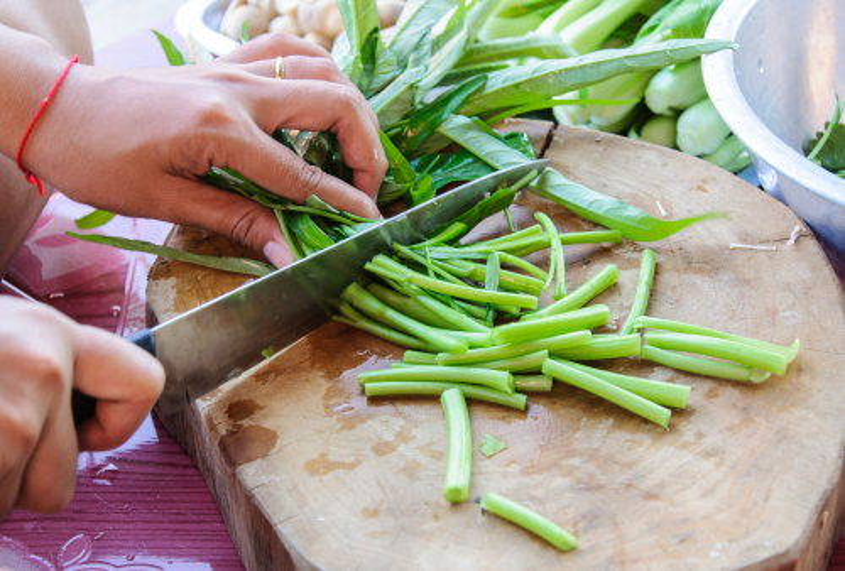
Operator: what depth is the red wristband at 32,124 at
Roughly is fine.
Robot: Approximately 59 cm
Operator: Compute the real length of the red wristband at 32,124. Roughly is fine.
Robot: Approximately 6 cm
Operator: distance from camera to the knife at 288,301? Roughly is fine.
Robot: Approximately 58 cm
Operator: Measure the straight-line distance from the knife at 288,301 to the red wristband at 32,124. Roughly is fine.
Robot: Approximately 15 cm
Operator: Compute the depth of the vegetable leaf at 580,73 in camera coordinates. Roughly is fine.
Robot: Approximately 68 cm
